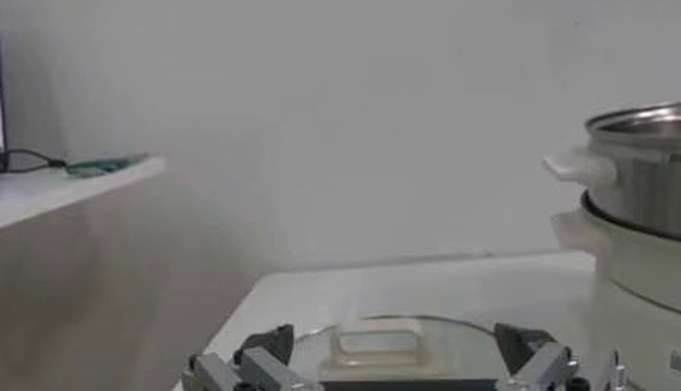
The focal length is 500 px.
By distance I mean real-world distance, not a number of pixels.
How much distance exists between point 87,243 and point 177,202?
0.615 ft

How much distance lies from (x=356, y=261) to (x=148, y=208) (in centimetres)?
35.5

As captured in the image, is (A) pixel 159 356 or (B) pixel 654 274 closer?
(B) pixel 654 274

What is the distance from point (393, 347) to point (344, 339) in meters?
0.05

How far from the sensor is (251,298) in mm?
730

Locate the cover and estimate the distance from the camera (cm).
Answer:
(373, 345), 47.1 cm

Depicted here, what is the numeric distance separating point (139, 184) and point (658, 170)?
0.74 metres

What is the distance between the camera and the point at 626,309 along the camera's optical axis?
0.39 meters

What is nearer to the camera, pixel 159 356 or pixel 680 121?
pixel 680 121

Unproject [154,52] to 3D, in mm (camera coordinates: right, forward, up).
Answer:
(-281, 789, 217)

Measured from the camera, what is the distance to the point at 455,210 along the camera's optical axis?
0.76 m

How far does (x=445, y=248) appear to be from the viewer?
773mm

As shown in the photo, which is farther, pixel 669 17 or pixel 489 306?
pixel 669 17

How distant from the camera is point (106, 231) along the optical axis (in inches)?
34.23

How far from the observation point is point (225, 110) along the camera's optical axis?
2.586ft

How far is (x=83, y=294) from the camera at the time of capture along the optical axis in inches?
35.51

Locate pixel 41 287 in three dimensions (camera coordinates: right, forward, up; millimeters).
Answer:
(-530, 913, -165)

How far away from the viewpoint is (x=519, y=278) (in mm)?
664
